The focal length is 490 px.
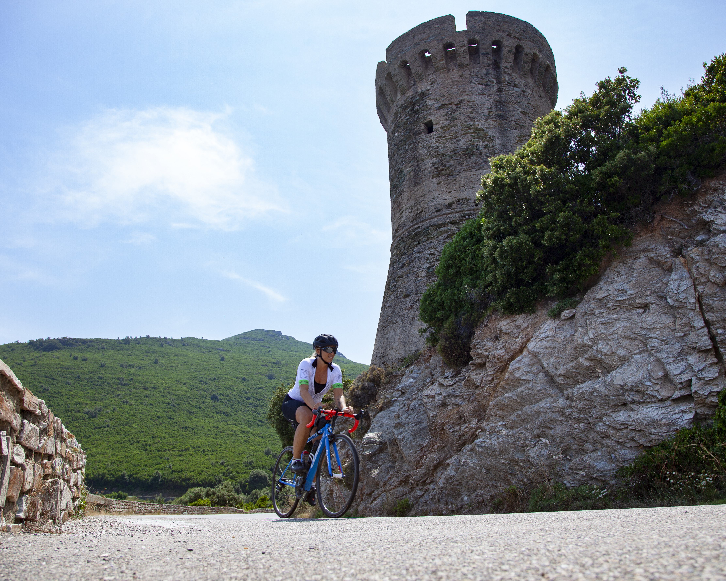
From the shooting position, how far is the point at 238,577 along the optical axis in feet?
6.03

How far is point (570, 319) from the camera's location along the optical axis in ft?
24.9

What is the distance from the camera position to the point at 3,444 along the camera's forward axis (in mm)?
3049

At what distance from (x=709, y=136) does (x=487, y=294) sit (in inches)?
169

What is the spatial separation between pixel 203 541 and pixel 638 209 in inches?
294

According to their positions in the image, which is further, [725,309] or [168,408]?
[168,408]

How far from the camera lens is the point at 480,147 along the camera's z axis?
607 inches

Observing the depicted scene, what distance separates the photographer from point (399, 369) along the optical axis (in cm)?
1246

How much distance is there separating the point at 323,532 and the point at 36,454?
2437 millimetres

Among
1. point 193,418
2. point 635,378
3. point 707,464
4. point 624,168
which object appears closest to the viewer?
point 707,464

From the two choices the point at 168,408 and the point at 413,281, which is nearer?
the point at 413,281

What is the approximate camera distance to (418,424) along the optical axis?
932 cm

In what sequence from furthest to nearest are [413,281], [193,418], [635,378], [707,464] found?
[193,418]
[413,281]
[635,378]
[707,464]

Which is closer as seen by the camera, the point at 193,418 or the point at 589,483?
the point at 589,483

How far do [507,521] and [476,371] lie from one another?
5.24 m

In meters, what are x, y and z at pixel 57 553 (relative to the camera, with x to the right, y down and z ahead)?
(-1.52, 1.30, 2.43)

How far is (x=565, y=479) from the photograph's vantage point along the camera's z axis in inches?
251

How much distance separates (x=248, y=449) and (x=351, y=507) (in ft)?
130

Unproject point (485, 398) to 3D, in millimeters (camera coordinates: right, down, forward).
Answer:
(2066, 1816, 8234)

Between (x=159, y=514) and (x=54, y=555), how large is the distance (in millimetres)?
10546

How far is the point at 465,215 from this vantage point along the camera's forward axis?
1486 cm

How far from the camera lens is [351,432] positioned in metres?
4.61

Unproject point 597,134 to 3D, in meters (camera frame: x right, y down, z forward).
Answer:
(4.11, -2.73, 8.55)
